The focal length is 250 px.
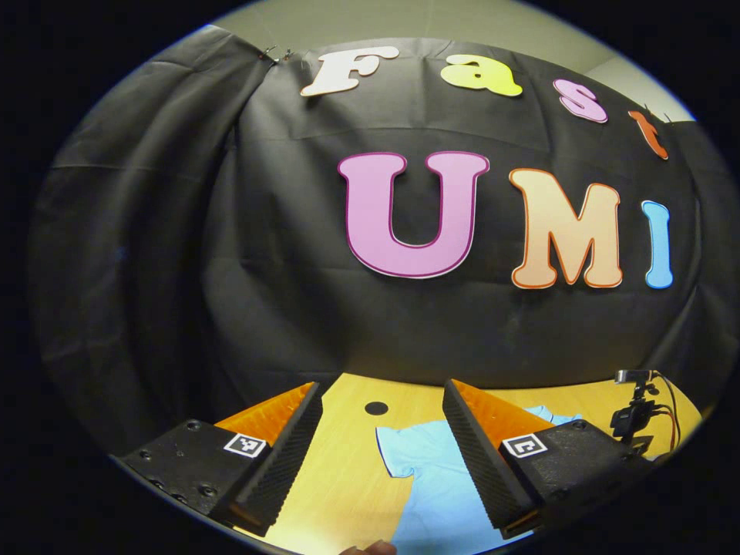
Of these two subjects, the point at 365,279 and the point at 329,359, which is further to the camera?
the point at 329,359

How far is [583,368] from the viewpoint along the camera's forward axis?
0.410 m

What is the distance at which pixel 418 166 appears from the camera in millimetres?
473

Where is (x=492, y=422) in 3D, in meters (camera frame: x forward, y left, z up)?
(0.084, -0.055, -0.076)

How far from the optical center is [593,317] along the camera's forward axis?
1.289 ft

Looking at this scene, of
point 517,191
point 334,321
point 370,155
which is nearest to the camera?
point 517,191

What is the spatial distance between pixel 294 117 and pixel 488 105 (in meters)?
0.543

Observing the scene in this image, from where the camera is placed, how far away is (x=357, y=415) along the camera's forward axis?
441 mm

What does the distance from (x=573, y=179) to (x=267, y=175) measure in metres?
0.769

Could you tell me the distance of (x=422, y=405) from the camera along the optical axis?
1.554ft

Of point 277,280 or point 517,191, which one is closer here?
point 517,191

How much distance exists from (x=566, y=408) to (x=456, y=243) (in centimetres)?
52.9

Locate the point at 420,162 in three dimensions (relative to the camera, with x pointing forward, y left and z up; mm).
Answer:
(471, -105, 284)

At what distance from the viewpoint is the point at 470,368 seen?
0.517 meters

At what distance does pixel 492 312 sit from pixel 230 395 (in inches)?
31.36

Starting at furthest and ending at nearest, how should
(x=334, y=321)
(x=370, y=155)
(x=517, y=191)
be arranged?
(x=334, y=321) > (x=370, y=155) > (x=517, y=191)

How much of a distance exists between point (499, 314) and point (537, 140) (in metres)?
0.492

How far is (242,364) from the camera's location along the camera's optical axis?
0.601m

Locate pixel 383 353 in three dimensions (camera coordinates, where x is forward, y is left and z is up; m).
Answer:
(0.565, -0.031, -0.207)

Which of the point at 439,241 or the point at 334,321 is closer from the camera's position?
the point at 439,241

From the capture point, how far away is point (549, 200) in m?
0.403

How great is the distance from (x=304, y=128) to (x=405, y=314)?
622mm

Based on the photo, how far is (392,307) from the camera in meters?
0.530
